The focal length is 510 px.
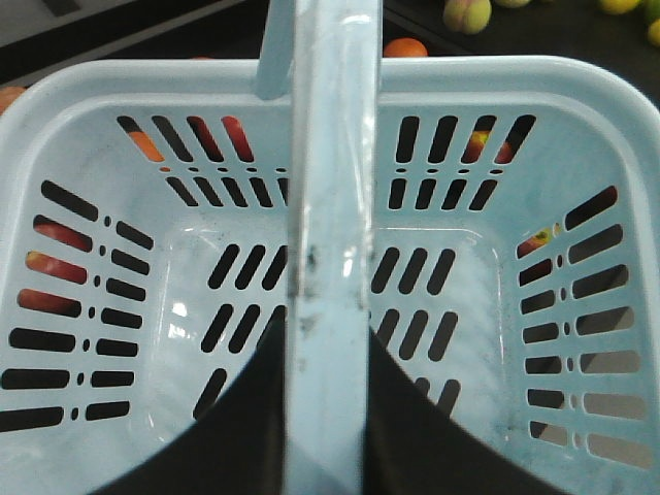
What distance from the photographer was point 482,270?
1.083ft

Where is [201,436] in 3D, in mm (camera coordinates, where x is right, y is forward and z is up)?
(-16, 72, -29)

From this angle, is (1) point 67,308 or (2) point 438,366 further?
(2) point 438,366

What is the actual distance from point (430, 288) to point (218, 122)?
0.565ft

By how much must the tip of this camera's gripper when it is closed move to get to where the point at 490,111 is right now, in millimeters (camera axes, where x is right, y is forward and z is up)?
(75, 104, 80)

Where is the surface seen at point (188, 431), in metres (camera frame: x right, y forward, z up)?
(-0.018, 0.073, -0.029)

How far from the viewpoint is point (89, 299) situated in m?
0.279

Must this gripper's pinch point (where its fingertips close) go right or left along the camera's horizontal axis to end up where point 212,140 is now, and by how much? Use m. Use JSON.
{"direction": "left", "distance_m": 0.055}

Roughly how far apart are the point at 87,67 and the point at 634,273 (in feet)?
0.784

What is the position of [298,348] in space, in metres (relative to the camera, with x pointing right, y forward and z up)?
(-0.003, 0.076, -0.018)

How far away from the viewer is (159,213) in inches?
13.01

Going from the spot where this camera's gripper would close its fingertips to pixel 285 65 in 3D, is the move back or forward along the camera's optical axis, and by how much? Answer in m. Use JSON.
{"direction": "forward", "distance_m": 0.086}

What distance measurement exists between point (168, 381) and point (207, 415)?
0.863ft

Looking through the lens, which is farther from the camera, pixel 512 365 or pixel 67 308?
pixel 512 365

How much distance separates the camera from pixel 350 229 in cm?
8.9

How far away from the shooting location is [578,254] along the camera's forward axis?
0.259 m

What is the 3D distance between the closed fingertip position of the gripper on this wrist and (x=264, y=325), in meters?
0.215

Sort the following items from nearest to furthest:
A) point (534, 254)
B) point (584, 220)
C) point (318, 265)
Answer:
point (318, 265) → point (584, 220) → point (534, 254)

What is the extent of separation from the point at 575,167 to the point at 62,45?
0.767 meters

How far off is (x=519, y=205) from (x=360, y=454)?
9.84 inches

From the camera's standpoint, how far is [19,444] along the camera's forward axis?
228 millimetres

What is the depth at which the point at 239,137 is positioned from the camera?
0.265 meters

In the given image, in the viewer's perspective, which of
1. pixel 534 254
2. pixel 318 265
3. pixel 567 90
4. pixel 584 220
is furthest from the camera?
pixel 534 254

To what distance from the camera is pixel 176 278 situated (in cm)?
34.3

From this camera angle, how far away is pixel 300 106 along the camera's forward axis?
0.094 meters

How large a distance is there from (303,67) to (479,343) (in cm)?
26.3

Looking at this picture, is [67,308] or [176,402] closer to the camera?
[67,308]
